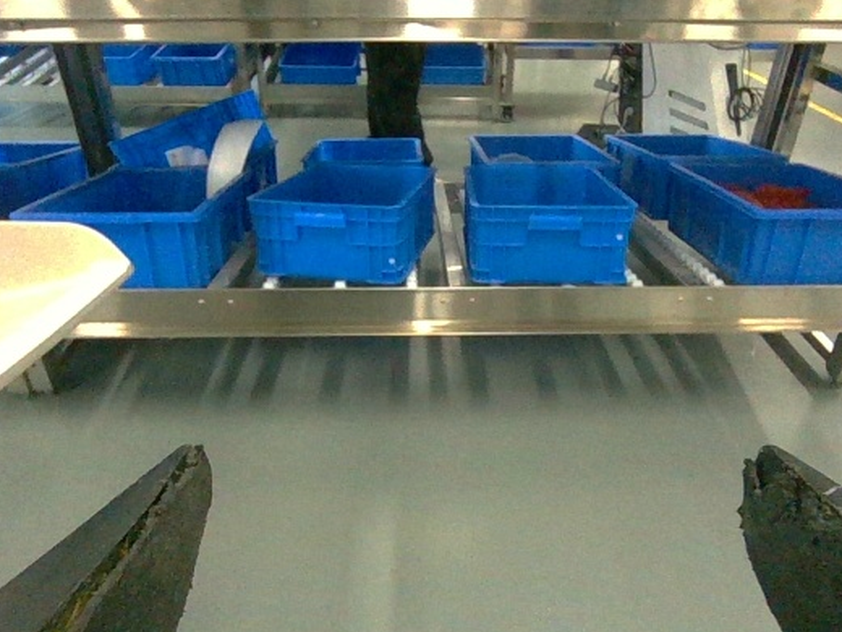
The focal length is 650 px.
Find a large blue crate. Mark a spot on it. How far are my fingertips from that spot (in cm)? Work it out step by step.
Where the fingertips would meet: pixel (471, 468), depth: about 10.1 cm
Large blue crate: pixel (551, 224), depth: about 127.2 cm
Forward = object depth - fingertip depth = 127.2 - 10.1 = 117.1 cm
Right of the fingertips: about 26.0 cm
Down from the fingertips: about -21.4 cm
Distance = sqrt(forward^2 + right^2 + down^2) = sqrt(117.1^2 + 26.0^2 + (-21.4)^2) = 121.8 cm
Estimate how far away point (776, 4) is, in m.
1.01
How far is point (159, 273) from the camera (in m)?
1.27
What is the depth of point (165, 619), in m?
0.09
